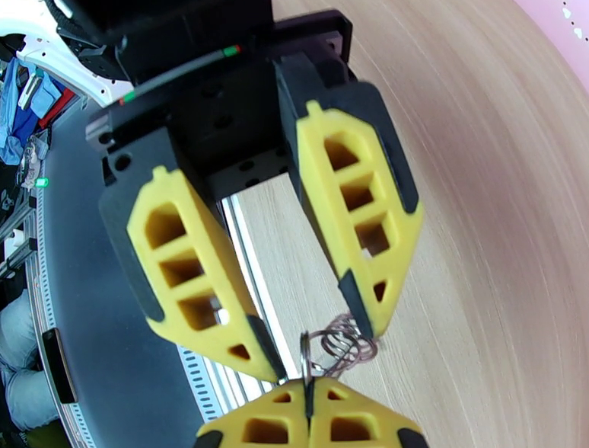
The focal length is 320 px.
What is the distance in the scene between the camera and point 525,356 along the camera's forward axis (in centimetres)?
32.6

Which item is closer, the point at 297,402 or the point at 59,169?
the point at 297,402

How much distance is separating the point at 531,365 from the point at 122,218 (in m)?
0.494

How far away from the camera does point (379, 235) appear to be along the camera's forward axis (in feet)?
0.293

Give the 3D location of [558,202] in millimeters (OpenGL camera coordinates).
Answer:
(397, 37, -354)

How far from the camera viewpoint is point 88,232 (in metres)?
0.507

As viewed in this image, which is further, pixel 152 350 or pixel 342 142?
pixel 152 350

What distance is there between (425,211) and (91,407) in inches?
27.19

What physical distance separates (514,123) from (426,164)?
182 millimetres

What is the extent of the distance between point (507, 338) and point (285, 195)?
1.212ft

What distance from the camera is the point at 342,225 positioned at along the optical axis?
0.267ft

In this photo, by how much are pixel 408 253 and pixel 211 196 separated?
7.9 cm

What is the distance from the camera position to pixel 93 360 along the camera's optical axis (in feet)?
1.500

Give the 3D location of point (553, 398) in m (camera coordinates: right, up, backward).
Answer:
(0.392, -0.262, -0.295)

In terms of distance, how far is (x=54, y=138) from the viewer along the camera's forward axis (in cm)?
59.8

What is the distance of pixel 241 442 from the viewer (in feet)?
0.190

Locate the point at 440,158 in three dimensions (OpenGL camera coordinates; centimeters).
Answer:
(20.1, 9.2, -40.6)

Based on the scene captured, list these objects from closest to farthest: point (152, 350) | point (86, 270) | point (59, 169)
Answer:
point (152, 350) → point (86, 270) → point (59, 169)

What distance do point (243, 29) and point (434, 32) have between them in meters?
0.525

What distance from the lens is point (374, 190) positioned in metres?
0.086

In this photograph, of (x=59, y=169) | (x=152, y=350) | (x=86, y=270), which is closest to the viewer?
(x=152, y=350)

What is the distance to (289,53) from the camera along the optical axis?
0.285ft

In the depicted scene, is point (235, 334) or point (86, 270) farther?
point (86, 270)
